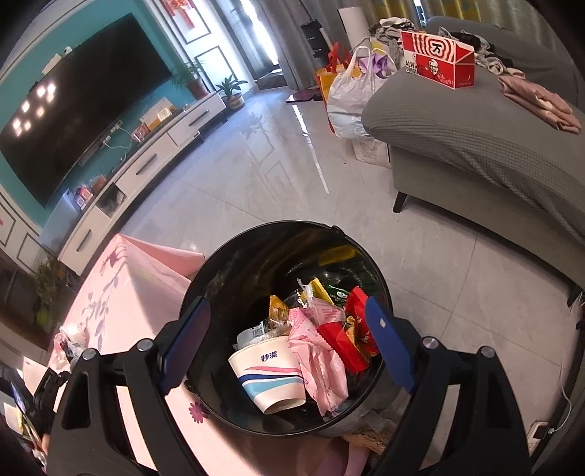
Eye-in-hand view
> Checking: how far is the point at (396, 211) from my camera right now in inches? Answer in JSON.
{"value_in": 27.4}
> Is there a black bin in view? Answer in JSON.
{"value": true}
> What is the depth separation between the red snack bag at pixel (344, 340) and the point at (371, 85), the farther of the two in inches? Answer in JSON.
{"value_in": 16.1}
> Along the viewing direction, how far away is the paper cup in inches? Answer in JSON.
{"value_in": 8.5}
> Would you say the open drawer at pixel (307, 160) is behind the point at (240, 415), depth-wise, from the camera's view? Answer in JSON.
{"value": null}
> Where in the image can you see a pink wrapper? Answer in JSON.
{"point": [322, 352]}
